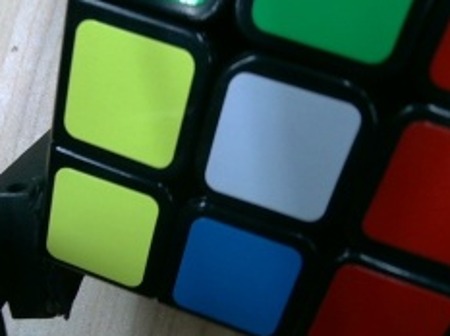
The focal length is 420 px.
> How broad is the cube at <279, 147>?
1.4cm
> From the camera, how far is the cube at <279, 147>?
4.4cm
